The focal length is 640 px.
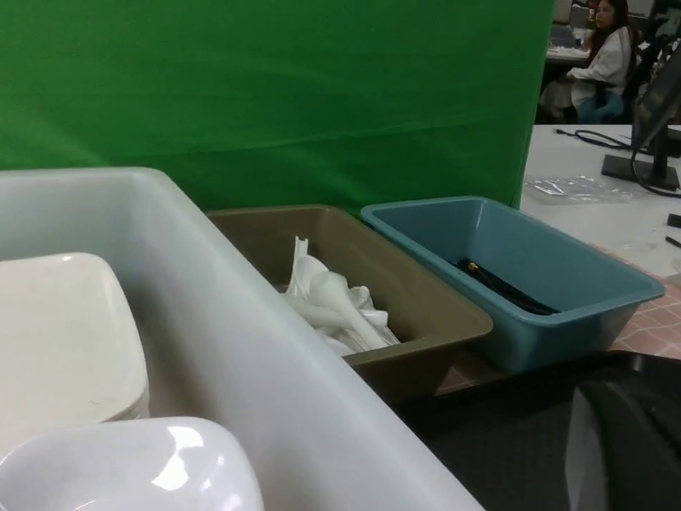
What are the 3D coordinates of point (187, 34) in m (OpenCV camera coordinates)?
(-0.141, -0.205, 0.611)

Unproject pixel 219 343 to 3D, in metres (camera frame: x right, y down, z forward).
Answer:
(-0.089, 0.065, 0.480)

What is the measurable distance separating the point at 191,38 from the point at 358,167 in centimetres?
24.3

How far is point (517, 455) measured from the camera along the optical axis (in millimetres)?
534

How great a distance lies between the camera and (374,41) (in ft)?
2.321

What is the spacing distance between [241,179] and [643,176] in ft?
3.664

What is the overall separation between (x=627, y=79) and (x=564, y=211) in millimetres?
2903

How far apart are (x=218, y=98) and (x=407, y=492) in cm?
46.8

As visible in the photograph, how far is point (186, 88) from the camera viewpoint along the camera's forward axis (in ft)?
2.070

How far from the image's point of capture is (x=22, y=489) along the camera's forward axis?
0.308m

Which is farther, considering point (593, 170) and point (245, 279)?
point (593, 170)

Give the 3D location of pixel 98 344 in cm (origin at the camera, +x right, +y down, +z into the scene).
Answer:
(-18.0, 6.7, 49.1)

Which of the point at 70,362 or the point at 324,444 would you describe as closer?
the point at 324,444

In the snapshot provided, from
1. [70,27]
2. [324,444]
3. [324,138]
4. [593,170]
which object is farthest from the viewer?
[593,170]

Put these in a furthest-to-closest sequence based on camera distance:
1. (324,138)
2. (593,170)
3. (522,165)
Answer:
(593,170) > (522,165) > (324,138)

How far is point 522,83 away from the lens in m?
0.844

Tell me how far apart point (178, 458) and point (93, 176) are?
1.112ft

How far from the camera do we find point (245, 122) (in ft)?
2.214

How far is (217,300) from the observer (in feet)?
1.582

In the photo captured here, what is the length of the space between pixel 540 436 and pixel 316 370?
290 millimetres

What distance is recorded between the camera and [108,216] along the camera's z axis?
611 millimetres

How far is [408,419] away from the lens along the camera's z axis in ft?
1.839
